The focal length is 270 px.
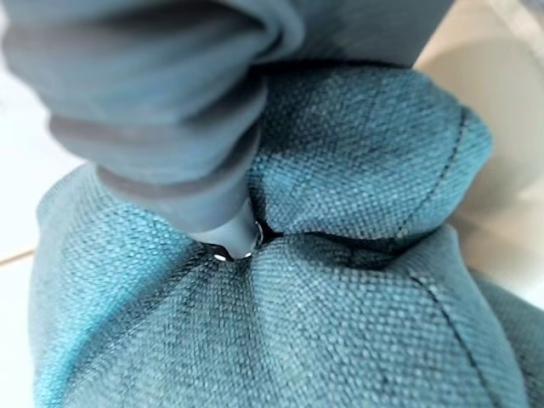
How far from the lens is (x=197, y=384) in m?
0.074

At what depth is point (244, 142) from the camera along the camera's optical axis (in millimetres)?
65

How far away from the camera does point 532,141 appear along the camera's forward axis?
0.145 meters

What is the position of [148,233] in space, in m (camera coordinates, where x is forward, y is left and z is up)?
(0.081, 0.034, -0.005)

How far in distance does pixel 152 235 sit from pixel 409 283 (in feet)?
0.237

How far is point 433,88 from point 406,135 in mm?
15

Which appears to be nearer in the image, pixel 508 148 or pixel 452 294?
pixel 452 294

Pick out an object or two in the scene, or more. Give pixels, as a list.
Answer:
- cushion [341, 323]

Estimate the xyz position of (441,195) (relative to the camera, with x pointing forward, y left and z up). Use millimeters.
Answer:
(69, -47, 6)

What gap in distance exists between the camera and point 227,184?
0.220 ft

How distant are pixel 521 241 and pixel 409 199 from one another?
0.409ft

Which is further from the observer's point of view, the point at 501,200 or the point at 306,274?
the point at 501,200

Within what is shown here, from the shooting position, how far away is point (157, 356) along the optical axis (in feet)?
0.266

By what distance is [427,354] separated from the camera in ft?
0.198

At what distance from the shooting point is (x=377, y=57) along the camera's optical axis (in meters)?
0.066

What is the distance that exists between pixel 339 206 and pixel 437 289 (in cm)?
3.0

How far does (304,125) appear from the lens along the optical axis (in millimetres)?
69

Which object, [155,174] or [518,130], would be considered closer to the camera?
[155,174]
